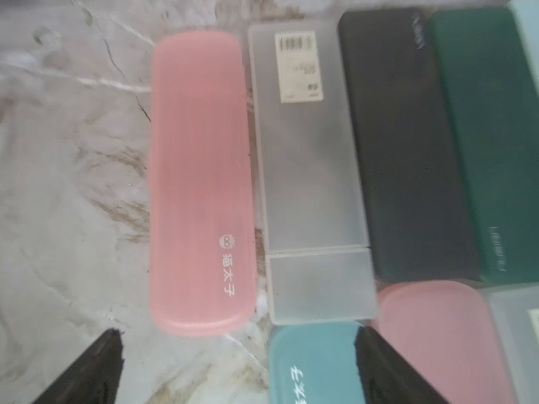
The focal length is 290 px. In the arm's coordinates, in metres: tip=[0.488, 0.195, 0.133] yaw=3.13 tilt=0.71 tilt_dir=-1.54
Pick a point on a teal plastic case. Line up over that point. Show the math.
Teal plastic case: pixel (314, 383)
Going straight down, the gripper lands at: (246, 302)
Gap right in the picture ≈ 0.044 m
Gap up in the picture ≈ -0.045 m
Picture right, in the arm's axes = (cos(yaw), sin(yaw)) = (cos(3.13), sin(3.13)) = (-1.000, 0.012)
Picture up, in the arm's axes = (-sin(yaw), cos(yaw)) = (-0.012, -1.000)
Move = gap right × picture right + gap up × picture up = 0.044 × (-1.000, 0.012) + (-0.045) × (-0.012, -1.000) = (-0.043, 0.046) m
Goal = tip + move = (0.488, 0.195) + (-0.043, 0.046) = (0.445, 0.241) m
Length of the move = √((-0.043)² + 0.046²) = 0.063 m
Lined up to begin with (within 0.02 m)? 0.063 ≥ 0.02, so no
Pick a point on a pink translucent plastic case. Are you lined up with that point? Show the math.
Pink translucent plastic case: pixel (199, 184)
Going straight down, the gripper lands at: (246, 302)
Gap right in the picture ≈ -0.034 m
Gap up in the picture ≈ 0.076 m
Picture right, in the arm's axes = (cos(yaw), sin(yaw)) = (cos(3.13), sin(3.13)) = (-1.000, 0.012)
Picture up, in the arm's axes = (-sin(yaw), cos(yaw)) = (-0.012, -1.000)
Move = gap right × picture right + gap up × picture up = -0.034 × (-1.000, 0.012) + 0.076 × (-0.012, -1.000) = (0.033, -0.076) m
Goal = tip + move = (0.488, 0.195) + (0.033, -0.076) = (0.521, 0.119) m
Length of the move = √(0.033² + (-0.076)²) = 0.083 m
Lined up (within 0.02 m)? 0.083 ≥ 0.02, so no
